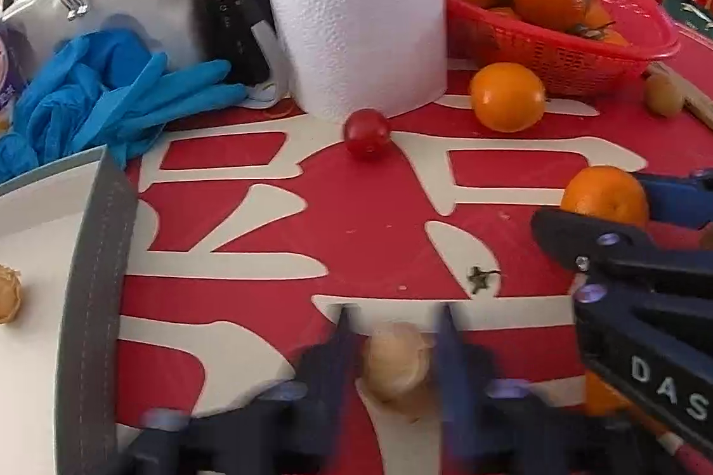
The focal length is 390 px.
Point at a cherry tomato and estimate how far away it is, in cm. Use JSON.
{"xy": [365, 133], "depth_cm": 16.3}
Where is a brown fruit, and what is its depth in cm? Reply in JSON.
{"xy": [664, 99], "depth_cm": 18.6}
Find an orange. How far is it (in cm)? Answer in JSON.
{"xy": [509, 96], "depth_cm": 16.3}
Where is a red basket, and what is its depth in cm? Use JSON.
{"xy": [569, 65], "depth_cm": 17.0}
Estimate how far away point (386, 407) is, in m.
0.10
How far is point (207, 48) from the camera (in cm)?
18.9
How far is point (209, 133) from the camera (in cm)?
19.1
